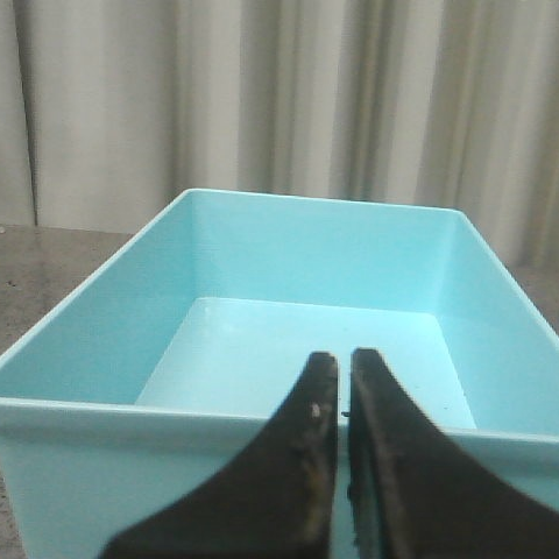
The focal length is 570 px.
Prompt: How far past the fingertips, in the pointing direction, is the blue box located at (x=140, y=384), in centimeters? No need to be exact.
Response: About 23 cm.

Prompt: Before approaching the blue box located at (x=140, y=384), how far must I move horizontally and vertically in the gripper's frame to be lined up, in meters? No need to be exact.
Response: Move the gripper 0.13 m left and 0.14 m down.

